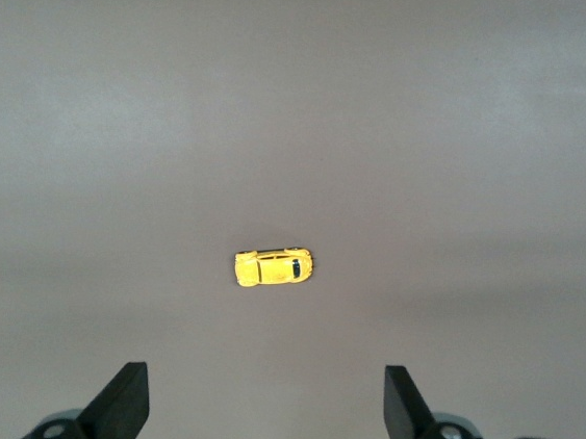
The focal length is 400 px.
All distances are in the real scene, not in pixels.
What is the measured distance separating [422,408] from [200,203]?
0.48 meters

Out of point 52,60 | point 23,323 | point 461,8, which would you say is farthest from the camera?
point 23,323

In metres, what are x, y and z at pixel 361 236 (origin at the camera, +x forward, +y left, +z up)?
(0.553, -0.094, -0.024)

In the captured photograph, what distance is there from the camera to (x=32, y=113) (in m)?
0.55

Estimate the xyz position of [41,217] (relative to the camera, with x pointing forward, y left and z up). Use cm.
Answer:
(57.1, 35.8, 0.2)

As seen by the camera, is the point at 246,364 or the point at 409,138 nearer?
the point at 409,138

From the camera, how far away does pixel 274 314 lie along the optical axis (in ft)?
1.89

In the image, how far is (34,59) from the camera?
539 mm

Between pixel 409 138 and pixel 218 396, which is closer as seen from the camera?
pixel 409 138

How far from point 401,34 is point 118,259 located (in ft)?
1.61

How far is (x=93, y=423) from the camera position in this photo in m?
0.11

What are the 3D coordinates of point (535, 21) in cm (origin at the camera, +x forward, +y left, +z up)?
(50.3, -30.4, 24.9)

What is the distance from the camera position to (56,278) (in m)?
0.58

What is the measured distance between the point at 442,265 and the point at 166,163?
1.329 ft

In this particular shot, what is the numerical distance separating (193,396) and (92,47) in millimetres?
513

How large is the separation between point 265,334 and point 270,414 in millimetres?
129

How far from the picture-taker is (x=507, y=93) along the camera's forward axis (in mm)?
517

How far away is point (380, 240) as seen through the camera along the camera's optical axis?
55.3cm

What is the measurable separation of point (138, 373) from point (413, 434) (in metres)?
0.10

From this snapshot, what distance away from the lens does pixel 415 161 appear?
0.54 m

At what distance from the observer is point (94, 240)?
22.52 inches

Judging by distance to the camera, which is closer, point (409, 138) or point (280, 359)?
point (409, 138)

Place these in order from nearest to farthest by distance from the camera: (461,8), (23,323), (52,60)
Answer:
(461,8) → (52,60) → (23,323)
